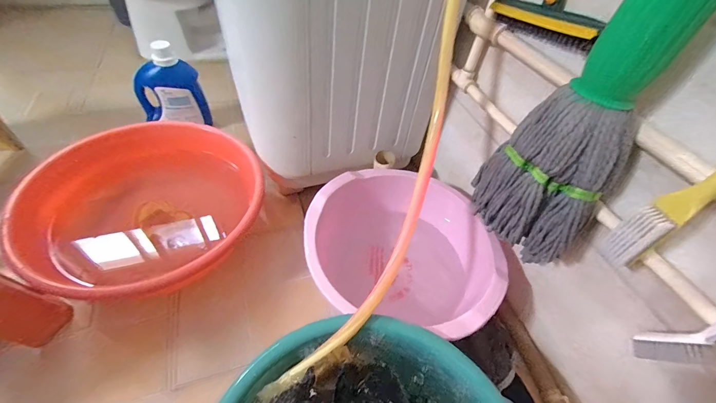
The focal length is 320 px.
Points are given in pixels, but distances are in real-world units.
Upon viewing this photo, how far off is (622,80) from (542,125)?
93 mm

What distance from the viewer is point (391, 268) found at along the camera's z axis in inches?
19.99

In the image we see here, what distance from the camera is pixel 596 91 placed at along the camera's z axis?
361 mm

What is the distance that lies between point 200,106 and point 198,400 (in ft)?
2.625

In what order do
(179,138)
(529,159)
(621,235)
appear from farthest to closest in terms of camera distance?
(179,138)
(529,159)
(621,235)

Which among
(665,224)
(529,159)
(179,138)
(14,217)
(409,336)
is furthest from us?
(179,138)

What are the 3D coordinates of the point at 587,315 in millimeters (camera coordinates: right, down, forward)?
(405, 201, 556)

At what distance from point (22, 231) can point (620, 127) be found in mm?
964

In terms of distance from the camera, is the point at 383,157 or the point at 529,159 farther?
the point at 383,157

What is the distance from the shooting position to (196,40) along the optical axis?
3.999 feet

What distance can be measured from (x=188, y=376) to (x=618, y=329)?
0.763m

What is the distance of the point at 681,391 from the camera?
428 millimetres

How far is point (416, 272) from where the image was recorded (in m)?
0.729

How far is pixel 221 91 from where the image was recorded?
4.613ft

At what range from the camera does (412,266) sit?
73.6 cm

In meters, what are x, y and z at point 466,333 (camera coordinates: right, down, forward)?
(0.179, 0.218, 0.520)

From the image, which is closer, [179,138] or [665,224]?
[665,224]

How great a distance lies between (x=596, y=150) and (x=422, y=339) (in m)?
0.357

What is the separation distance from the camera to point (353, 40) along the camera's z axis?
0.568m

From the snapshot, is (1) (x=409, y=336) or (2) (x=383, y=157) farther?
(2) (x=383, y=157)

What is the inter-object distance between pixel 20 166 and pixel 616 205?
1.373 metres

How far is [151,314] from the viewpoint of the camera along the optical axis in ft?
2.031

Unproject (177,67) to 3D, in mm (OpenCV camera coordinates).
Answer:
(-500, -372, 877)
